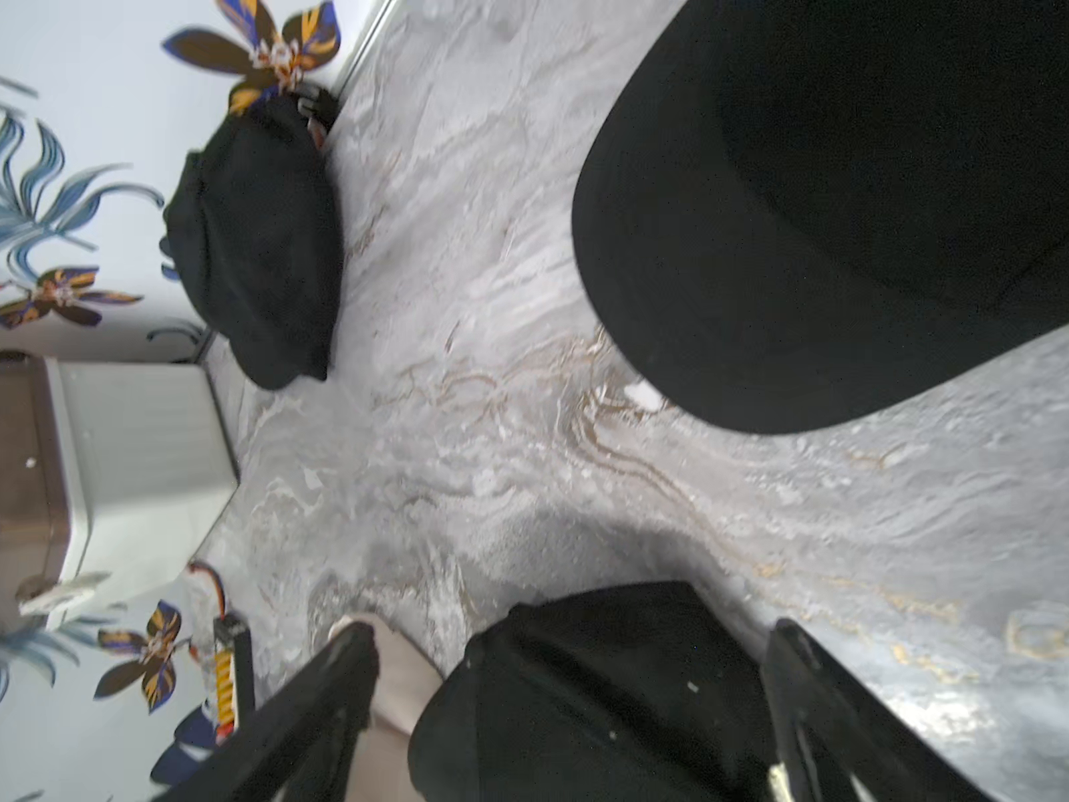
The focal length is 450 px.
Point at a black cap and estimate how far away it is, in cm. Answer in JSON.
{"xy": [253, 218], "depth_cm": 32.4}
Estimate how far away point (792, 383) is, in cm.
17.4
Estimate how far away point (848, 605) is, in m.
0.180
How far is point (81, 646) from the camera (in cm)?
61.6
